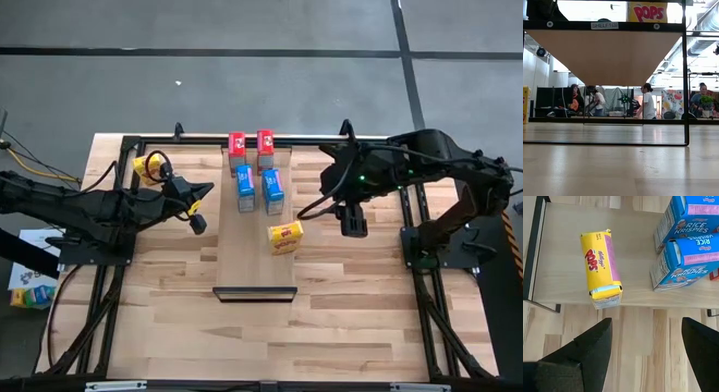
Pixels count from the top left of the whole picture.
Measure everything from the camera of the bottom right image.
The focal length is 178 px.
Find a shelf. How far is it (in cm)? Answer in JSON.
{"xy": [564, 250], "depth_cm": 32.3}
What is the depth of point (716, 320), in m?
0.485
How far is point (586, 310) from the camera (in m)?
0.448
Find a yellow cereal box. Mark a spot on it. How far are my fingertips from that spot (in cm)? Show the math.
Where the fingertips would meet: pixel (650, 324), depth ~ 10.9 cm
Yellow cereal box: pixel (601, 266), depth ~ 18.9 cm
Ahead = object depth - fingertip depth = 18.9 - 10.9 = 8.0 cm
Right of the fingertips ~ -4.5 cm
Down from the fingertips ~ -4.8 cm
Straight-line distance = sqrt(ahead**2 + right**2 + down**2) = sqrt(8.0**2 + (-4.5)**2 + (-4.8)**2) = 10.4 cm
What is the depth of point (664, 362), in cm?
44.4
